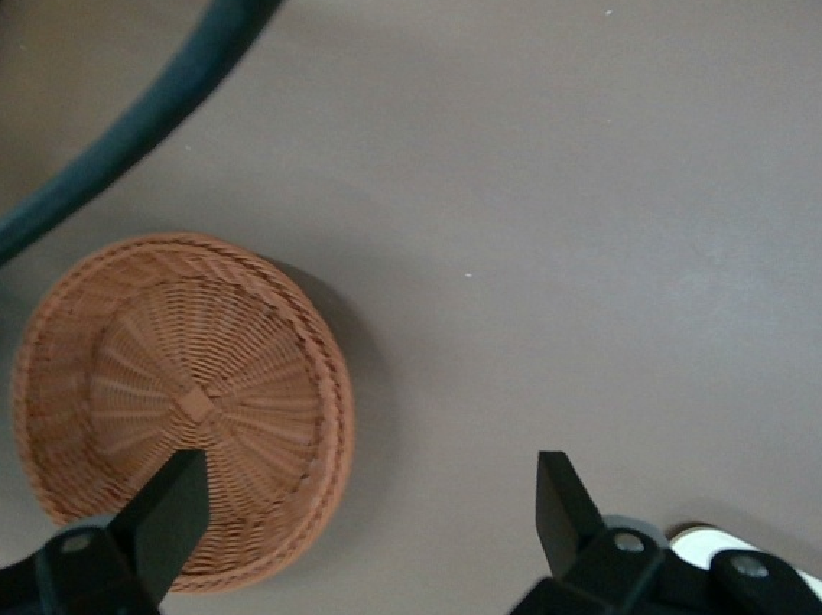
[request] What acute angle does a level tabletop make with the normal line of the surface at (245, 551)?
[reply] 30 degrees
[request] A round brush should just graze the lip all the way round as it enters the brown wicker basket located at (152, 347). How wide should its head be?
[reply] 270mm
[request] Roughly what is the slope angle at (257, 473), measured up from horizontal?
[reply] 1 degree
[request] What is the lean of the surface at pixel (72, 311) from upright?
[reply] 32 degrees
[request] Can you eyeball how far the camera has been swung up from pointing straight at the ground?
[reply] 10 degrees
